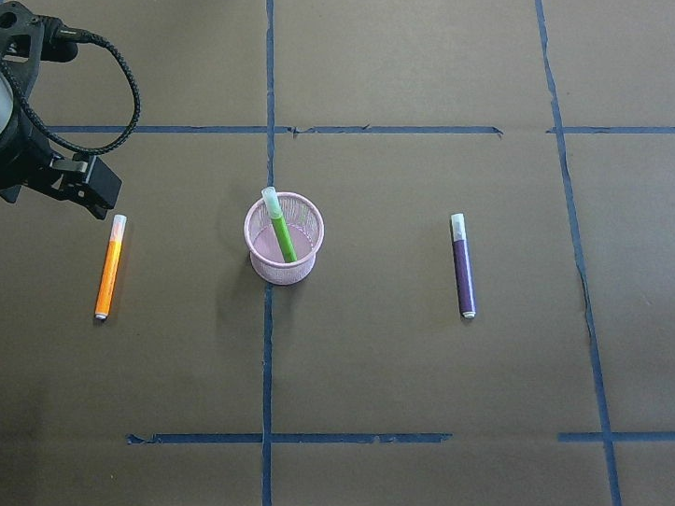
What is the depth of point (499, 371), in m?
0.787
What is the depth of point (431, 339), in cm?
79.5
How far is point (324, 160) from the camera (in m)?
0.885
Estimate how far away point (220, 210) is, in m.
0.856
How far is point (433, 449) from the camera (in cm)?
75.5
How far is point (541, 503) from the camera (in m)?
0.734
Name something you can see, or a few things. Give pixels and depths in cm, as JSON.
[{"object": "green highlighter pen", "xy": [270, 197], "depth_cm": 75.4}, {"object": "purple highlighter pen", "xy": [464, 272], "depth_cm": 81.7}, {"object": "orange highlighter pen", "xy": [118, 228], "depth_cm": 84.1}]
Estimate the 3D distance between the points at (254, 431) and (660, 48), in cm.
78.2
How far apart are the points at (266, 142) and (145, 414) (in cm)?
38.0
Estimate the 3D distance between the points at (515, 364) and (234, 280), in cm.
35.7
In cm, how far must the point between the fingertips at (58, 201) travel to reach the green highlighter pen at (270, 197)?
23.8
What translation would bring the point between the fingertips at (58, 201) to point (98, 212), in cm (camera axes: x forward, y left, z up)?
-2.5, -4.6, -1.1
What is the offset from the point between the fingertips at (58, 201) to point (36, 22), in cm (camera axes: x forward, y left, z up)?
-13.1, -2.9, 13.4
